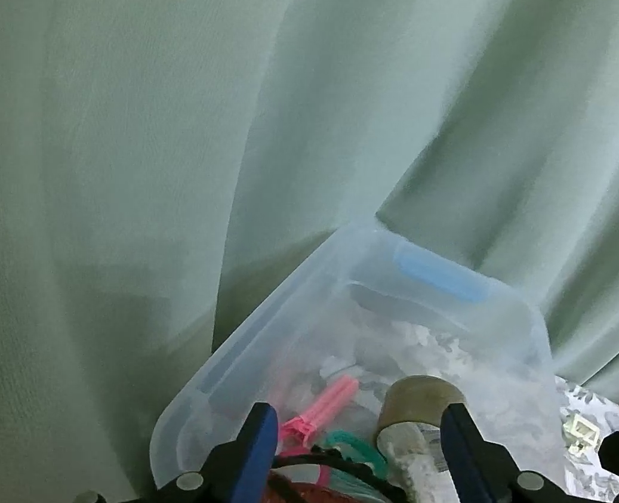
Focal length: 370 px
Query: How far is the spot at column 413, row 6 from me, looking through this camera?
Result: 267 millimetres.
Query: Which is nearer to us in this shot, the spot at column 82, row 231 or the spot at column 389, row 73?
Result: The spot at column 82, row 231.
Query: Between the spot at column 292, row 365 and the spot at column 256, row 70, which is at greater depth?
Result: The spot at column 292, row 365.
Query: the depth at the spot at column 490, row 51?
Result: 322 millimetres.
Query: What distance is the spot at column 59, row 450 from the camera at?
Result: 174 millimetres.
